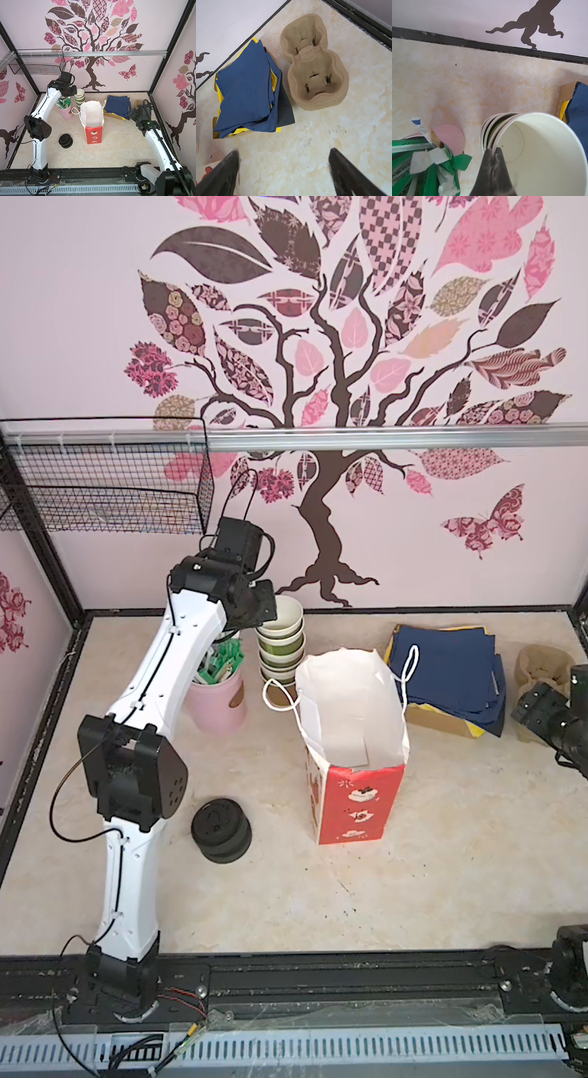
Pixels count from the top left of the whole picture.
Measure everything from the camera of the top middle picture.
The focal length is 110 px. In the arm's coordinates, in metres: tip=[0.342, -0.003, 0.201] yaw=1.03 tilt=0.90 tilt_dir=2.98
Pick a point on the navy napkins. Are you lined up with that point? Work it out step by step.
Navy napkins: at (246, 86)
Where the gripper would land if it went straight down: (317, 142)
Offset right in the picture ~ -0.179 m
Offset up in the picture ~ 0.140 m
Picture right, in the arm's axes = (cos(yaw), sin(yaw)) = (cos(1.03), sin(1.03)) = (0.515, 0.857)
Picture up, in the arm's axes = (-sin(yaw), cos(yaw)) = (-0.857, 0.515)
Move = offset right * picture right + offset up * picture up = -0.179 * (0.515, 0.857) + 0.140 * (-0.857, 0.515) = (-0.212, -0.081) m
Goal = tip + move = (0.342, -0.003) + (-0.212, -0.081) = (0.130, -0.084) m
Distance to move = sqrt((-0.212)**2 + (-0.081)**2) = 0.227 m
Lined up (within 0.02 m)? 0.227 >= 0.02, so no
